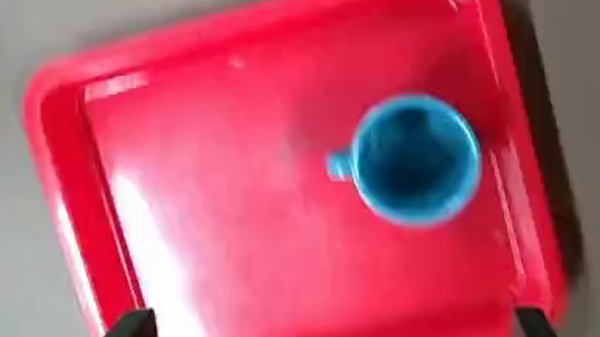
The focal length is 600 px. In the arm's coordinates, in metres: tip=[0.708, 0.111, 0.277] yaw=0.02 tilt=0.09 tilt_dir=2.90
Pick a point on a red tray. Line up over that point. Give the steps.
Red tray: at (183, 138)
Where the gripper would land: (393, 147)
Gap right in the picture ≈ -0.152 m
Gap up in the picture ≈ 0.004 m
Picture right, in the arm's axes = (cos(yaw), sin(yaw)) = (cos(0.02), sin(0.02)) = (1.000, 0.020)
Picture up, in the arm's axes = (-sin(yaw), cos(yaw)) = (-0.020, 1.000)
Move = gap right · picture right + gap up · picture up = -0.152 · (1.000, 0.020) + 0.004 · (-0.020, 1.000) = (-0.152, 0.001) m
Goal = tip + move = (0.708, 0.111) + (-0.152, 0.001) = (0.556, 0.112) m
Distance to move = √((-0.152)² + 0.001²) = 0.152 m
Already lined up (within 0.02 m)? 0.152 ≥ 0.02, so no
